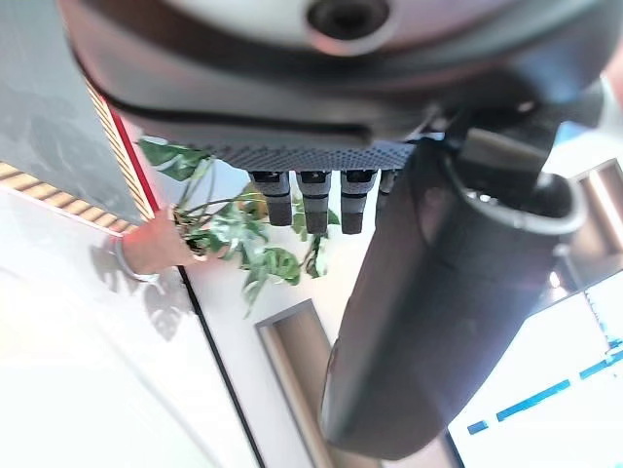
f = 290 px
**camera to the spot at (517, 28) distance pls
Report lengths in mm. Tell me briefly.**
The spot at (517, 28) sits 43 mm from the camera.

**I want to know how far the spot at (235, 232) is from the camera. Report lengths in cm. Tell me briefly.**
Measured from the camera, the spot at (235, 232) is 99.6 cm away.

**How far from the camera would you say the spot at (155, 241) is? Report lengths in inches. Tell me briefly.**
The range from the camera to the spot at (155, 241) is 38.0 in.

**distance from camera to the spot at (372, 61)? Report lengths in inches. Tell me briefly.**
The spot at (372, 61) appears at a camera distance of 1.8 in.

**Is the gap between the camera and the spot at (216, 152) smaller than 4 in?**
Yes

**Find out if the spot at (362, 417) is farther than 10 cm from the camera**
No

